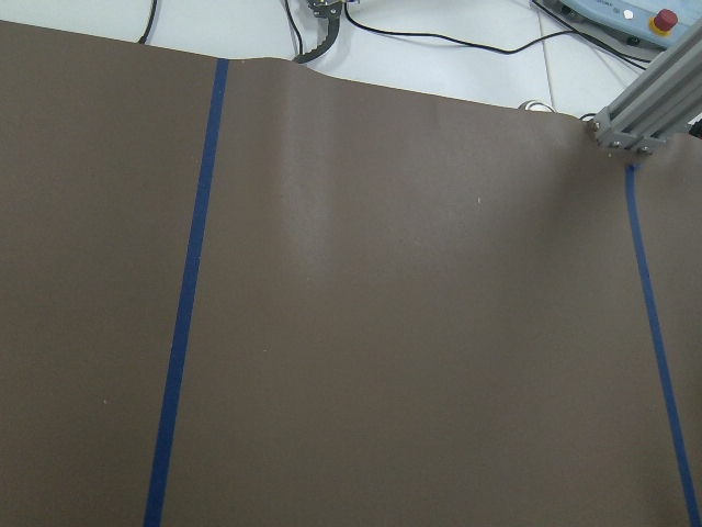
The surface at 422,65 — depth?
0.648m.
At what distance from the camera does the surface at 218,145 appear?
0.422m.
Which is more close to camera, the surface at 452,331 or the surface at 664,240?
The surface at 452,331.
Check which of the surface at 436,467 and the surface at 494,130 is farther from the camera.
The surface at 494,130.
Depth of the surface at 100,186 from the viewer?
0.388m.
